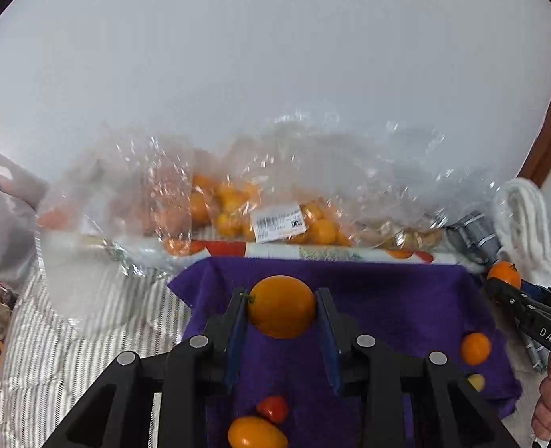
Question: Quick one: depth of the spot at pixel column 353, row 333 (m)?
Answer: approx. 0.081 m

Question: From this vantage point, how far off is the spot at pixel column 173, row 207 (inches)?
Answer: approx. 8.9 in

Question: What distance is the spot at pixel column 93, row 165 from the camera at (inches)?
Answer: approx. 7.8 in

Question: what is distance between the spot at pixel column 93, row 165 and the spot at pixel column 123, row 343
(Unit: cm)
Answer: approx. 17.8 cm

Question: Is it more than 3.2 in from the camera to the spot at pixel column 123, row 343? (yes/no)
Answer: yes

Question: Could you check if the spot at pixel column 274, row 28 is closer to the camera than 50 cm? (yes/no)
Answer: yes

